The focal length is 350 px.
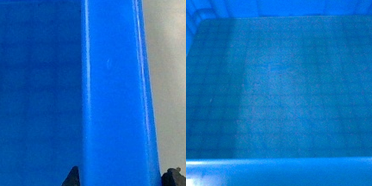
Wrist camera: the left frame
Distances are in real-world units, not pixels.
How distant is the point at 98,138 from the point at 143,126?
11mm

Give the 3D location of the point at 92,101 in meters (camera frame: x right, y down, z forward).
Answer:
(0.000, 0.002, 0.086)

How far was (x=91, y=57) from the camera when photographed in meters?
0.09

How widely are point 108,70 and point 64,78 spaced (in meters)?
0.18

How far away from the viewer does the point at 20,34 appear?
282 mm

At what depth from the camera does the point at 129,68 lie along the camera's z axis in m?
0.09

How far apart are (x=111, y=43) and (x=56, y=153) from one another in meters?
0.16

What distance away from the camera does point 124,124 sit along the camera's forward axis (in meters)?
0.08

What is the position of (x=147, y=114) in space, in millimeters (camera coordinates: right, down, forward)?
(13, 5, 86)

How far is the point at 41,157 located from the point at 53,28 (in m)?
0.11

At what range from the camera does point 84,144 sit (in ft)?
0.27

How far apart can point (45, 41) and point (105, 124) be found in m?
0.21

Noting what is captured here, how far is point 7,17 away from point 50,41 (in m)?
0.04

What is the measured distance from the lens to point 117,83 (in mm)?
87

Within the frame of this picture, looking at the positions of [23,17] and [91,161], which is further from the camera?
[23,17]

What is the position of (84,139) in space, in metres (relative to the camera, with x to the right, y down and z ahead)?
(-0.002, 0.011, 0.082)

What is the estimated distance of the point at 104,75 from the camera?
88mm

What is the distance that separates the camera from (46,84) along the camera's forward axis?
10.43 inches

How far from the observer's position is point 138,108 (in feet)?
0.28
